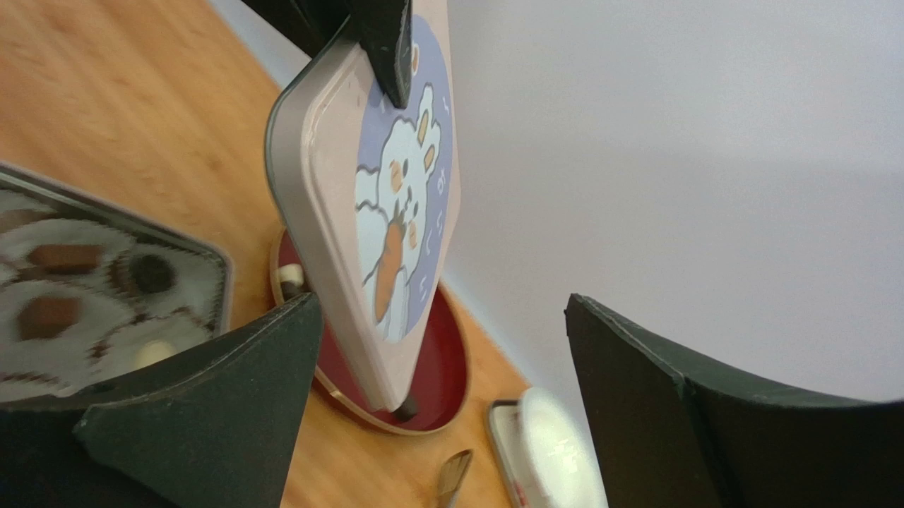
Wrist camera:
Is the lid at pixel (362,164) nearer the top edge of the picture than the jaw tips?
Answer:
Yes.
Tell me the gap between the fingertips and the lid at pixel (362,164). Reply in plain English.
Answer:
The lid at pixel (362,164) sits 60 mm from the gripper's fingertips.
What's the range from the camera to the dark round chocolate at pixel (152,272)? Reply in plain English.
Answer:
The camera sees the dark round chocolate at pixel (152,272) at a depth of 335 mm.
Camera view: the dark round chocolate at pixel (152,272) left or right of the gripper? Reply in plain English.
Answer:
In this image, the dark round chocolate at pixel (152,272) sits on the gripper's left.
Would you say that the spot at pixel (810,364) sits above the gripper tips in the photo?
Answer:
No.
